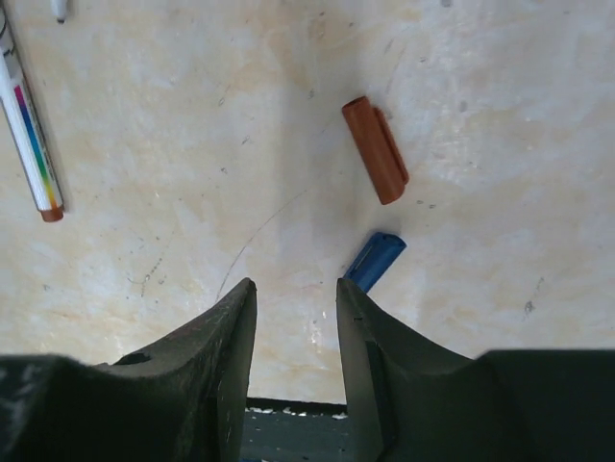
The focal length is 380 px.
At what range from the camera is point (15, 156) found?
174 mm

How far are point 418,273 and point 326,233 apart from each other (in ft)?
0.160

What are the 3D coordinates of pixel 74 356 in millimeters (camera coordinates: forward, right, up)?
(246, -154, -81)

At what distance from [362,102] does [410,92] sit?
0.020 meters

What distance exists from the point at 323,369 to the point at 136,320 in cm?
11.4

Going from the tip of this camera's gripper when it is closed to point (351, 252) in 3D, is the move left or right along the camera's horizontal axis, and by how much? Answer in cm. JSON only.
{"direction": "right", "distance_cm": 2.5}

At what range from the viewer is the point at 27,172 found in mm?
167

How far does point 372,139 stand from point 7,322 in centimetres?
25.3

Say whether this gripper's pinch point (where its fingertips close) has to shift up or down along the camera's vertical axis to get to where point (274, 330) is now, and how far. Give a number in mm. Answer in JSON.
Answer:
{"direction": "down", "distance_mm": 34}

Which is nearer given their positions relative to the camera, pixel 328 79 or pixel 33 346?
pixel 328 79

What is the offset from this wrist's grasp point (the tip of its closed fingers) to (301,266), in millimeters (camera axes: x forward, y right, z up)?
(38, 1, 4)

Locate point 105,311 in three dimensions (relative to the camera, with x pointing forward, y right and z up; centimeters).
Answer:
(22.0, -11.9, -4.6)

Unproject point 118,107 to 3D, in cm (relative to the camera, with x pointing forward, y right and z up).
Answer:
(15.6, -7.9, 5.3)

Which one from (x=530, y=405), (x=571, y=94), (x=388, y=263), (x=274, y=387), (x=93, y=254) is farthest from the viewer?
(x=274, y=387)

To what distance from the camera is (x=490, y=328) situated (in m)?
0.192

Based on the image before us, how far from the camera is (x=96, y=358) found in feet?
0.802

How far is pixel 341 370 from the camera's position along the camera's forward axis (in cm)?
22.1

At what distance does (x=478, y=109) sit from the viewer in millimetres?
140

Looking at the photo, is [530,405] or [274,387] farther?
[274,387]

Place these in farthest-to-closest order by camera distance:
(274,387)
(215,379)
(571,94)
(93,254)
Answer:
1. (274,387)
2. (93,254)
3. (571,94)
4. (215,379)

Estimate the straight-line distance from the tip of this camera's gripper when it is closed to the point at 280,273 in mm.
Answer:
43

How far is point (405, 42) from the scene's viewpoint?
0.132 metres

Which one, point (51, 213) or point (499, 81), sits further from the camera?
point (51, 213)

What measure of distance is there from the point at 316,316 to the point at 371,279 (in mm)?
44

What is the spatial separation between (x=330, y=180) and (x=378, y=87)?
4.2cm

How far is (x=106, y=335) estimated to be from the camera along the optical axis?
231 millimetres

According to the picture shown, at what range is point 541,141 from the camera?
0.471ft
